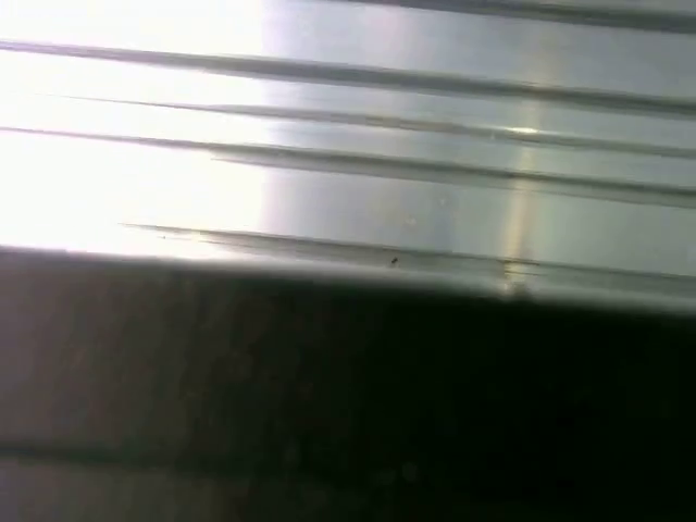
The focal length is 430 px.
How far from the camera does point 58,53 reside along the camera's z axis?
18.9 cm

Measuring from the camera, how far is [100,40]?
188mm

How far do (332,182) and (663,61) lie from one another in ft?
0.478

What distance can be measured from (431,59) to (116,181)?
14.6 centimetres

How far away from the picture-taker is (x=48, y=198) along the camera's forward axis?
0.186 metres

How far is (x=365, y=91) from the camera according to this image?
187mm

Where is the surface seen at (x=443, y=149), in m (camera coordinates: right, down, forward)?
(0.041, -0.050, 0.182)

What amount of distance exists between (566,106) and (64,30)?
22.0 centimetres

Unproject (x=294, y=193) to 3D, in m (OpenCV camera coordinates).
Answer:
(-0.022, -0.031, 0.183)

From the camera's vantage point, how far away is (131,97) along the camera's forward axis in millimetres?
187

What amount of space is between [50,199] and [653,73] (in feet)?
0.856

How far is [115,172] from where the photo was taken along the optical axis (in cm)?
18.6

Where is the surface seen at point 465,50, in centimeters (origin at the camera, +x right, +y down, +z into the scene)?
(5.1, -9.3, 18.3)

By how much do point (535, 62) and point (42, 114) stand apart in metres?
0.215

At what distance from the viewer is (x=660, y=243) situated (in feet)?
0.567

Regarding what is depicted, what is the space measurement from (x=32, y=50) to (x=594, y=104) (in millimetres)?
245

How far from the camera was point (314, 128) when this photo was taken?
0.187m

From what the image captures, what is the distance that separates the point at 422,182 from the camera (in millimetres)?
181
